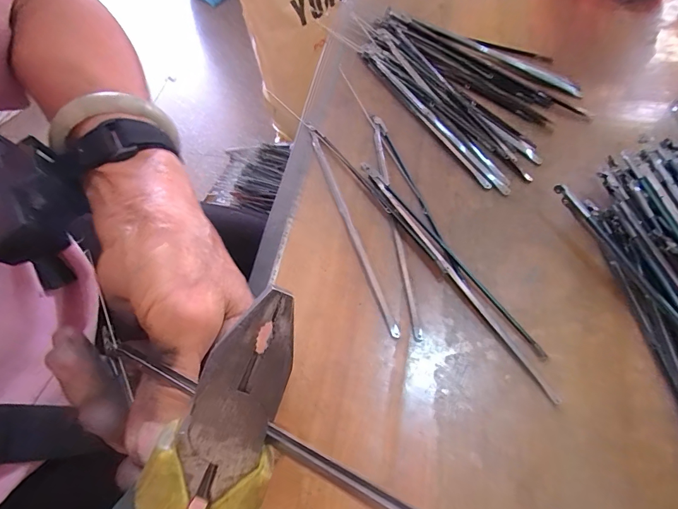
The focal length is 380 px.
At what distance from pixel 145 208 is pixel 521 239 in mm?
230

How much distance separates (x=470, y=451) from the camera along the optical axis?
19.1cm

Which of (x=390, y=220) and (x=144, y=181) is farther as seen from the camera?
(x=390, y=220)

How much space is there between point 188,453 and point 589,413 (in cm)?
20.2

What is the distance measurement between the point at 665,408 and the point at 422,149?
0.218m

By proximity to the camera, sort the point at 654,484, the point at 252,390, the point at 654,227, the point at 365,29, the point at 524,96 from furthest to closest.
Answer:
the point at 365,29 > the point at 524,96 > the point at 654,227 > the point at 654,484 > the point at 252,390

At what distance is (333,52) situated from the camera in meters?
0.363

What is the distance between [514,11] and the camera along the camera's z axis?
1.544 ft

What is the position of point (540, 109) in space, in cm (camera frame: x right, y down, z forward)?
(16.7, -12.0, 31.1)

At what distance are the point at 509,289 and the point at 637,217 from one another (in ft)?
0.304

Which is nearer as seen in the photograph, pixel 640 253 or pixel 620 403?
pixel 620 403

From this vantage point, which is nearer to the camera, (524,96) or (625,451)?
(625,451)

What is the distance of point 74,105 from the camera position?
0.212 metres

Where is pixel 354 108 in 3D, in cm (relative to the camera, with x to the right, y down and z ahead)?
(1.3, -12.5, 32.3)

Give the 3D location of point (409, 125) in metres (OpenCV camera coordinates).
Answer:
(0.058, -0.106, 0.309)

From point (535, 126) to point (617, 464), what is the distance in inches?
9.41

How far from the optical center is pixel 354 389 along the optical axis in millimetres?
210

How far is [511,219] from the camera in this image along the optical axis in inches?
10.39

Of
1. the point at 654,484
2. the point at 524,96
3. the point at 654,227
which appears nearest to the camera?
the point at 654,484

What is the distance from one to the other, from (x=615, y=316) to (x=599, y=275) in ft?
0.090

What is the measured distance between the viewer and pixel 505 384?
0.206 m

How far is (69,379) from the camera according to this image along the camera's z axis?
154 millimetres

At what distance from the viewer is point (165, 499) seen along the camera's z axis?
0.093 meters
